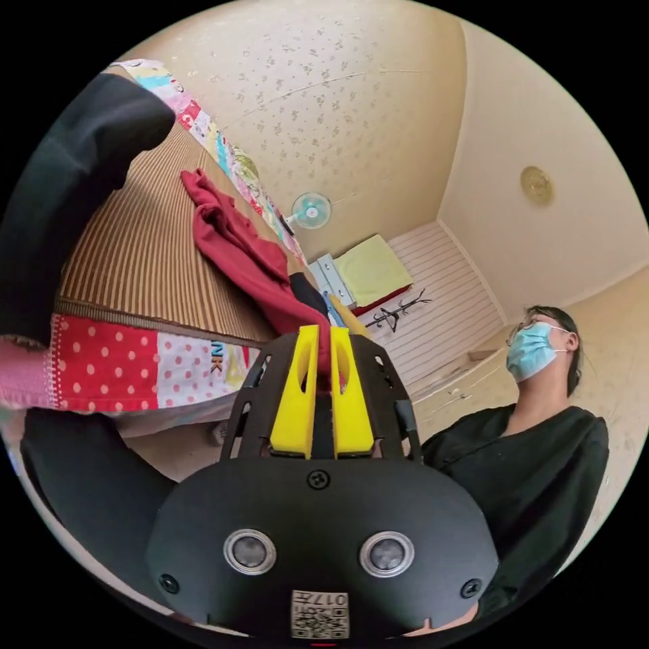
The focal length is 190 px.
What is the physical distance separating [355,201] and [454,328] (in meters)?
2.819

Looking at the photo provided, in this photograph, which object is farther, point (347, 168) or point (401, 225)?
point (401, 225)

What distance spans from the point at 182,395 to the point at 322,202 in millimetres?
2264

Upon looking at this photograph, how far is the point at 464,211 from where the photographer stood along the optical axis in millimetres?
2503

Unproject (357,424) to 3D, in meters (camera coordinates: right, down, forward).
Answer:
(0.012, 0.036, 0.069)

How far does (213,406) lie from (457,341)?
12.739 feet

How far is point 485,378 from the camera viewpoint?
5.345ft

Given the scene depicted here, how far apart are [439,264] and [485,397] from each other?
293.3 centimetres

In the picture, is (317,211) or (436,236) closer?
(317,211)

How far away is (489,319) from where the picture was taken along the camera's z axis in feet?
9.739

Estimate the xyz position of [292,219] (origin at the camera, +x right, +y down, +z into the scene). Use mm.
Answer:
(-423, -1364, 2053)

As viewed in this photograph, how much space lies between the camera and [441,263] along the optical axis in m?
3.293

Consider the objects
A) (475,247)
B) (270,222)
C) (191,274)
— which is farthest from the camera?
(475,247)

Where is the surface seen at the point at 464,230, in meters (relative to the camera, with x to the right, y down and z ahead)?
(2.645, -1.963, 2.788)

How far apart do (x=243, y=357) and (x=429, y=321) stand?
358.7 centimetres

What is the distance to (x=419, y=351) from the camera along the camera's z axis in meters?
3.291

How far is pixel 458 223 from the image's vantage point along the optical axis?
285.6cm

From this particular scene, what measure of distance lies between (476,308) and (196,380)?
13.933ft

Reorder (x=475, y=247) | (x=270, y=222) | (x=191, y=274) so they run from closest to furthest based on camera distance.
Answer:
(x=191, y=274) → (x=270, y=222) → (x=475, y=247)

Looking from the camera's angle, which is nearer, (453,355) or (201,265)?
(201,265)

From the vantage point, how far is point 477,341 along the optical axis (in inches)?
118.60

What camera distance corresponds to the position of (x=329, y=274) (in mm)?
3234

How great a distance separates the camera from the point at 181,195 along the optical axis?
33.2 cm
